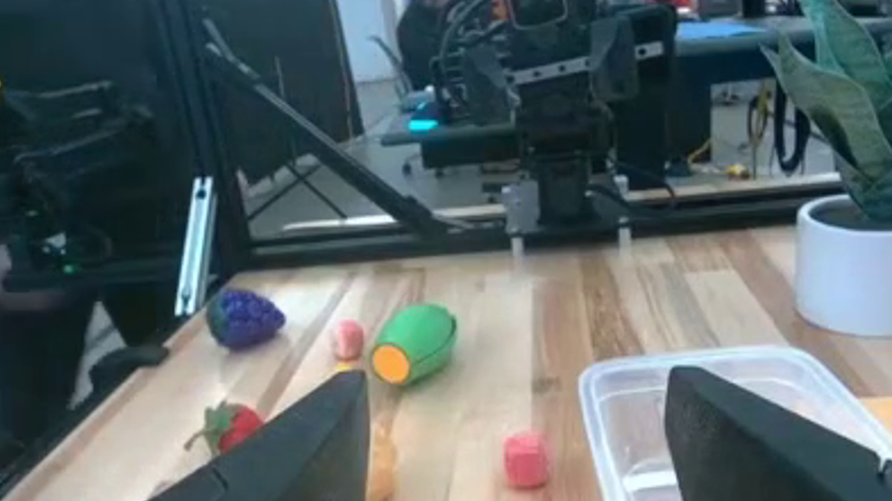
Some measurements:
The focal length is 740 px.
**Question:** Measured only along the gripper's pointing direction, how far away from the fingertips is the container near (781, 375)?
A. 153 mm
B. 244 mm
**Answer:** B

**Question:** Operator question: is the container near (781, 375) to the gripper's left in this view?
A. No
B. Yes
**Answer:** A

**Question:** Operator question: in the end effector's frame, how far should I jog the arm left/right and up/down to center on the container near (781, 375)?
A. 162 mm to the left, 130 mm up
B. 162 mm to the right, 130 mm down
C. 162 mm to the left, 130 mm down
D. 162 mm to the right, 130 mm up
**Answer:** B

